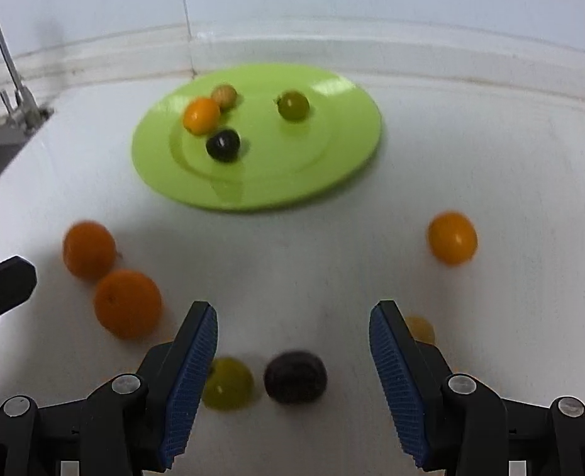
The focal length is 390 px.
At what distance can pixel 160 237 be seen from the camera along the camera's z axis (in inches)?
10.46

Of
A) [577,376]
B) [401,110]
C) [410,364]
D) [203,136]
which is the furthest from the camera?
[401,110]

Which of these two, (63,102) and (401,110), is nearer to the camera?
(401,110)

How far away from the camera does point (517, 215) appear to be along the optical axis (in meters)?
0.261

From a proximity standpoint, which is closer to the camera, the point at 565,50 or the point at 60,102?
the point at 565,50

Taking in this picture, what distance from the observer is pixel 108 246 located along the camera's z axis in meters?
0.231

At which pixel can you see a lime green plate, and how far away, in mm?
(338, 157), 291 mm

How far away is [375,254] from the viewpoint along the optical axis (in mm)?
248

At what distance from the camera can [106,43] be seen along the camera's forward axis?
42.0cm

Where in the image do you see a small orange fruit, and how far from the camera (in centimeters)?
[452, 237], 22.2 centimeters

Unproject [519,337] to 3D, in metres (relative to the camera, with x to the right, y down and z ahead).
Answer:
(0.136, 0.062, 0.200)

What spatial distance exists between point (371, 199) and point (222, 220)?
10.9cm

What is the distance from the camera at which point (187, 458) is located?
0.556 feet

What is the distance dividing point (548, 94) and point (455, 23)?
0.152 m

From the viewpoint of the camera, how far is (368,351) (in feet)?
0.673

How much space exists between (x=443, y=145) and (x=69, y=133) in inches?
15.39

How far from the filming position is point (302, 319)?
221mm

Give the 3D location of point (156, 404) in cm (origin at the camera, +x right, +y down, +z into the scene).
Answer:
(-2.9, 3.6, 7.5)

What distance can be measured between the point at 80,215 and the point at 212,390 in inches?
7.78
